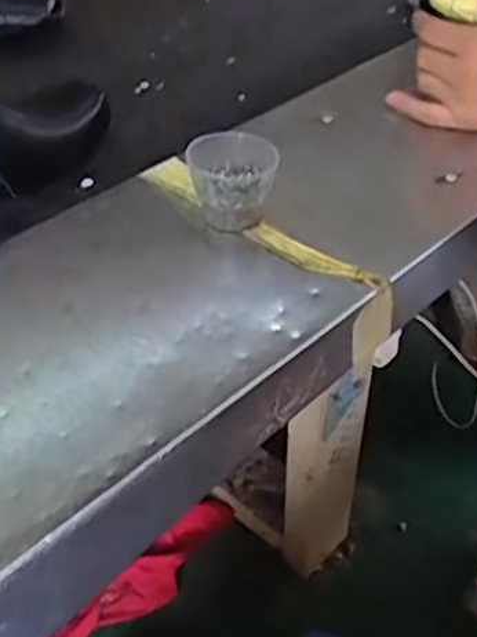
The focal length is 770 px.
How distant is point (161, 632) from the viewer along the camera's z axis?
42.26 inches

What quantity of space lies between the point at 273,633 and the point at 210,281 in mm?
756

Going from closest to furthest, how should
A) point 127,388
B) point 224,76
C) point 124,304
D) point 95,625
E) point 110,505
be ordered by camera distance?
point 110,505 → point 127,388 → point 124,304 → point 224,76 → point 95,625

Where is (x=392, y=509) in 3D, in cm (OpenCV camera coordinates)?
(24.4, 30.4, 119.5)

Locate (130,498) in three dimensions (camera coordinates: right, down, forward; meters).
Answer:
(-0.057, 0.095, 0.407)

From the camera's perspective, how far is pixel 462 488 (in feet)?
4.04

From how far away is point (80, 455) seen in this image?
1.384ft

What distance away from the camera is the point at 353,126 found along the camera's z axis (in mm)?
690

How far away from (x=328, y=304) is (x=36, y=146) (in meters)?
0.29

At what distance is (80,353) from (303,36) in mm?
575

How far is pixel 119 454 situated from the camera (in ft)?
1.38

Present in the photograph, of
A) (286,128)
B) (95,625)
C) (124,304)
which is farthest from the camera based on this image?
(95,625)

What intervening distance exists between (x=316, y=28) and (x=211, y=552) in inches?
28.58

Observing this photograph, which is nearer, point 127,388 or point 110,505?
point 110,505

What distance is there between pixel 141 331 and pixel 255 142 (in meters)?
0.17

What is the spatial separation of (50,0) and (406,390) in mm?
746

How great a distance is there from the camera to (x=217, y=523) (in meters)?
1.14

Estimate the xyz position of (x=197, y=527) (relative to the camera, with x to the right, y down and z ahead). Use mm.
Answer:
(-60, 310, 1133)

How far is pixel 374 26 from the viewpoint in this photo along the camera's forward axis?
0.94 m

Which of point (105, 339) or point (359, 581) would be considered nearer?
point (105, 339)

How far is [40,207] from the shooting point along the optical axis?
656 mm

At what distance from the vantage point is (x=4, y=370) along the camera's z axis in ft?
1.54

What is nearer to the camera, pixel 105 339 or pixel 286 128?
pixel 105 339
